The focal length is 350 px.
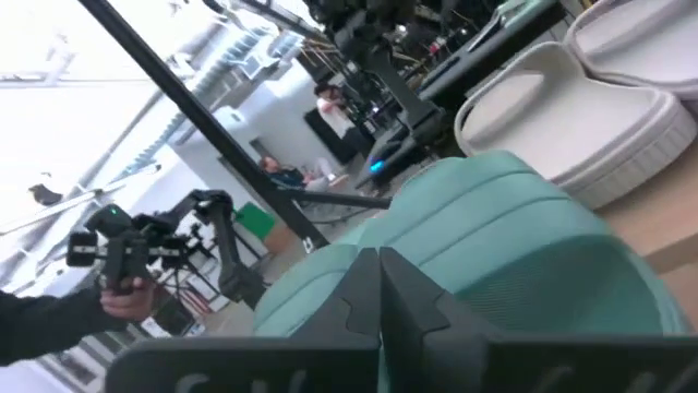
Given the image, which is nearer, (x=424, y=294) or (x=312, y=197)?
(x=424, y=294)

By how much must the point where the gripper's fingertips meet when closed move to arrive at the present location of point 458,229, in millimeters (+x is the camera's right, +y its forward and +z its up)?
(35, 33, 6)

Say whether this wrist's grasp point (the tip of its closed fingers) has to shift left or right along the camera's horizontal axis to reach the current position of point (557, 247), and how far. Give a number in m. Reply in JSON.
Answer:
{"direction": "right", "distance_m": 0.058}

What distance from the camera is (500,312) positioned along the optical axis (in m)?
0.117

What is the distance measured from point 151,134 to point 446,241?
5.127m

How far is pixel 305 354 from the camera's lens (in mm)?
34

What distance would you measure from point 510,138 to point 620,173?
0.110 meters

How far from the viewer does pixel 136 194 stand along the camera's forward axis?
15.217ft

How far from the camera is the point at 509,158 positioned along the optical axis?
16.6 centimetres

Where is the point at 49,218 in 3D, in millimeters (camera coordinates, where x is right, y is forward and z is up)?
(-3516, 4129, -242)

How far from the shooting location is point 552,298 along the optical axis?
0.114 meters

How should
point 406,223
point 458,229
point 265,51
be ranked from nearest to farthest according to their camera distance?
point 458,229 → point 406,223 → point 265,51

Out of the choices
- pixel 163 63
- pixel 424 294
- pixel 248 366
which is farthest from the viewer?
pixel 163 63

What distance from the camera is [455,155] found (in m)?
0.742

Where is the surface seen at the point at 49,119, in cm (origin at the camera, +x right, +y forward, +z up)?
(-327.8, 385.0, 87.0)

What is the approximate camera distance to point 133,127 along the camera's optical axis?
14.535 ft

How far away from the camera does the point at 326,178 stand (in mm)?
4981

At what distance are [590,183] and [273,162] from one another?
5.005 meters

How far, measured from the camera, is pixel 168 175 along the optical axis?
475.2cm

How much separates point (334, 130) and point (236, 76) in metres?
1.537

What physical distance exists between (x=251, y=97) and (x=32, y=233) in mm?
3066

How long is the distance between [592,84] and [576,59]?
3.3cm

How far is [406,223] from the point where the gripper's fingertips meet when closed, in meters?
0.061

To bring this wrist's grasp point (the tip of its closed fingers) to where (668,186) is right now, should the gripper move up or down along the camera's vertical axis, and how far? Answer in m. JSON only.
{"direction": "up", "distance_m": 0.024}

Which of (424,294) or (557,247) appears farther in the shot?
(557,247)

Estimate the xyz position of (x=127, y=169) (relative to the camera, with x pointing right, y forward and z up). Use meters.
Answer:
(-2.839, 4.526, 0.370)
